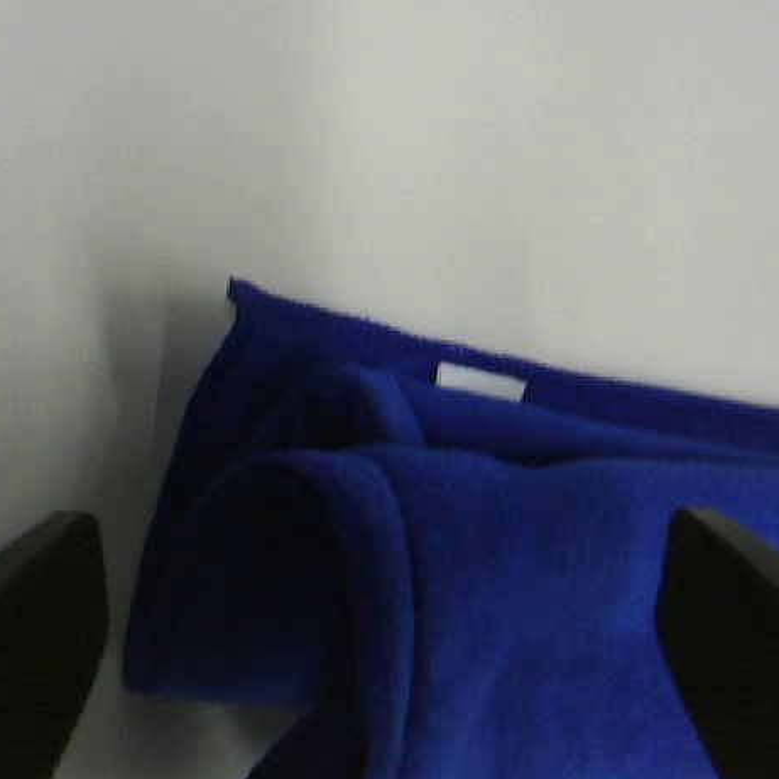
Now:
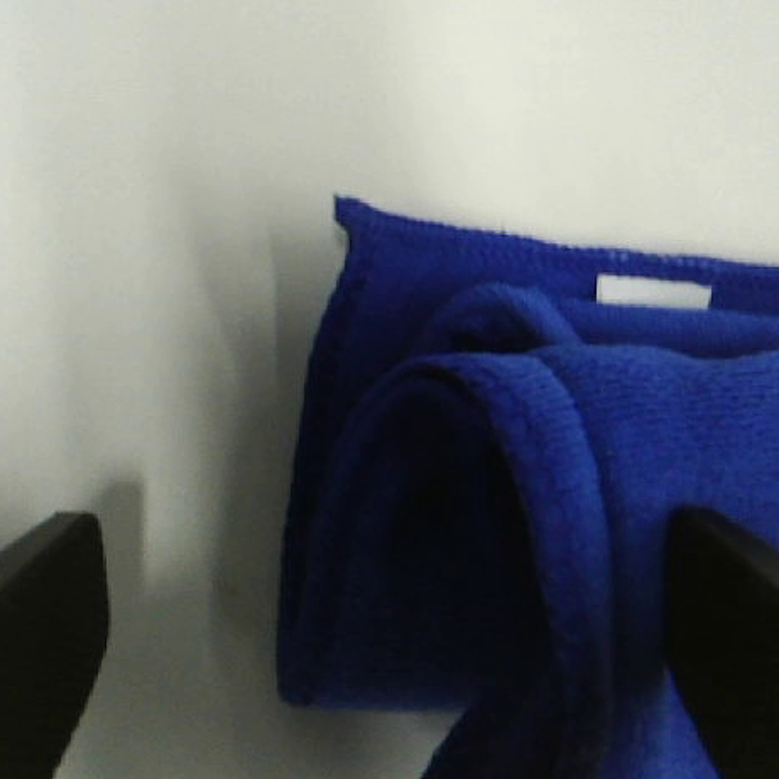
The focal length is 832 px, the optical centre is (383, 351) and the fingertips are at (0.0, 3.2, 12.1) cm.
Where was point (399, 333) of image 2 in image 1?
[267, 388]
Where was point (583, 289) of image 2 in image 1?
[426, 373]
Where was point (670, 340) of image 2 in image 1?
[485, 431]
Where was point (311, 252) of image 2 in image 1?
[202, 313]
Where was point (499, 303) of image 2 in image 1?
[352, 382]
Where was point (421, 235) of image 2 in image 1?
[299, 314]
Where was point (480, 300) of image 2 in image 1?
[338, 376]
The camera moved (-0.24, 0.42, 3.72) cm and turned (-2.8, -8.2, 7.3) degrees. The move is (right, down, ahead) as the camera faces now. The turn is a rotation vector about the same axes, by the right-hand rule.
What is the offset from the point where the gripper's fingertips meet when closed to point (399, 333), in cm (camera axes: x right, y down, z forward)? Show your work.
Match in image 1: (267, 388)
Lens distortion: small
Without the rotation = (267, 388) rotated by (2.8, 8.2, -7.3) degrees = (390, 354)
Parallax in y = 354 − 333 = 21 px
Pixels from centre = 354 − 351 = 3 px
Depth = (focal length × move down − pixels from centre × move ahead) / parallax = (832 × 0.42 − 3 × 3.72) / 21 = (349.44 − 11.16) / 21 = 338.28 / 21 = 16.1 cm
Right of the camera = (x − centre x) × depth / focal length = (399 − 383) × 16.1 / 832 = 0.3 cm
Down from the camera = (y − centre y) × depth / focal length = (333 − 351) × 16.1 / 832 = -0.3 cm
From the fingertips = (right, down, depth) − fingertips = (0.3, -0.3, 16.1) − (0.0, 3.2, 12.1) = (0.3, -3.5, 4.0) cm
Between the fingers? no
